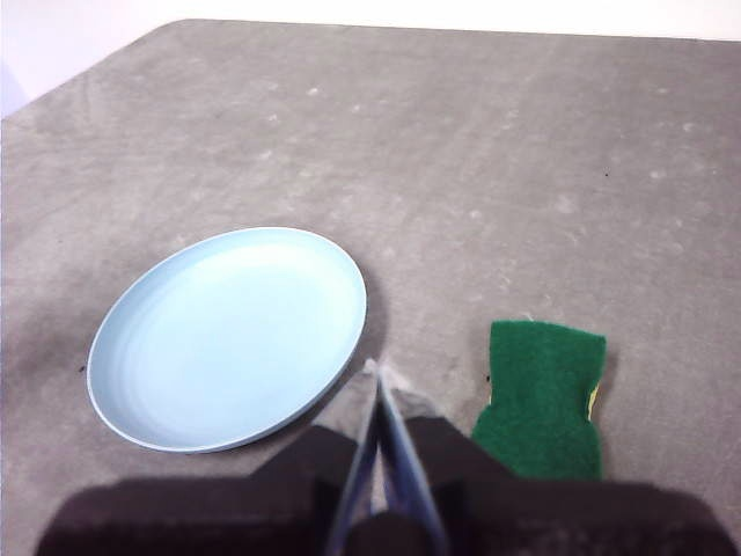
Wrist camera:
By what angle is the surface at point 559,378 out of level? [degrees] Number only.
18

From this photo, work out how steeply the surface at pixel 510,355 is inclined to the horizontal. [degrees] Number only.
23

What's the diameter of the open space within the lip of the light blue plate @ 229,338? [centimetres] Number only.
18.9

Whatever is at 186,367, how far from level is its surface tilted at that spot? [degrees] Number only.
2

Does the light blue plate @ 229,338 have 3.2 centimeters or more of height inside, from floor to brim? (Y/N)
N

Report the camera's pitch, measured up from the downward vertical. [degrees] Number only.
45

